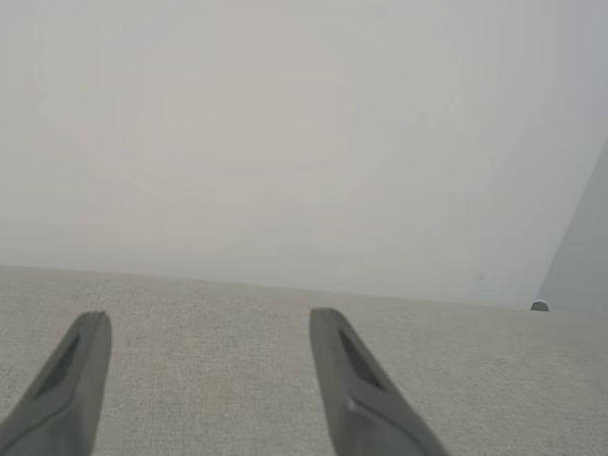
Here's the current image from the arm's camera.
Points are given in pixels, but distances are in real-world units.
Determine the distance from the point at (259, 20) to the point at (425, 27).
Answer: 0.205 metres or so.
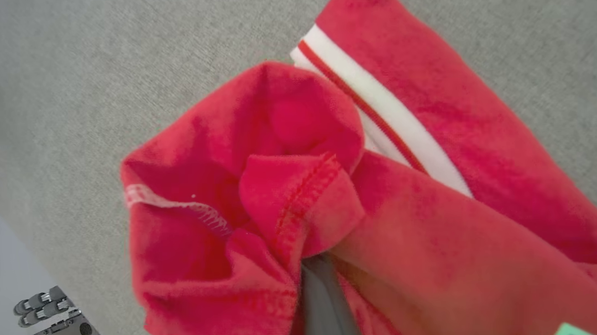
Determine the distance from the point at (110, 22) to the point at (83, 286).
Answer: 0.167 metres or so.
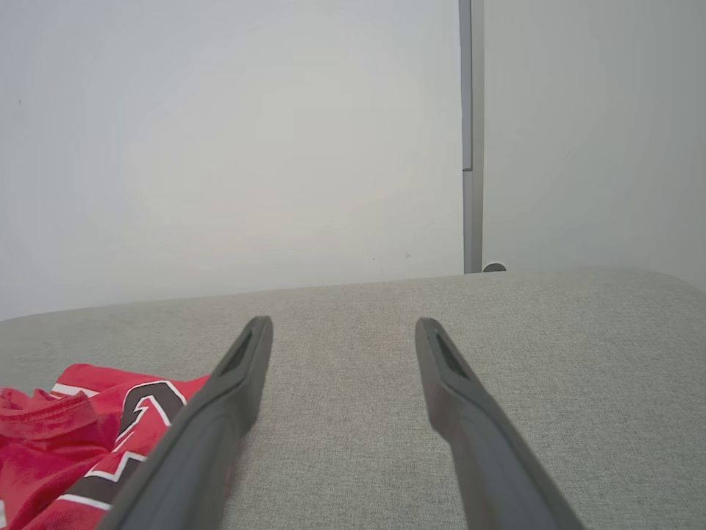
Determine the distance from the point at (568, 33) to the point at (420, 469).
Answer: 0.629 metres or so.
